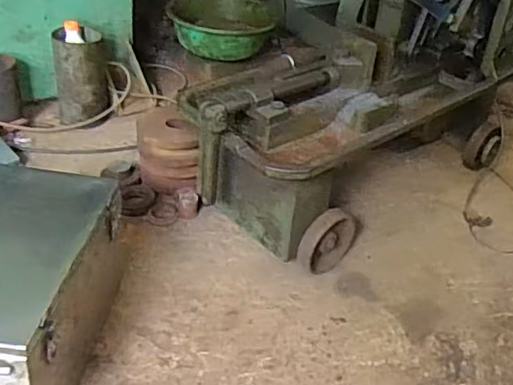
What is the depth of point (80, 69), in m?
1.282
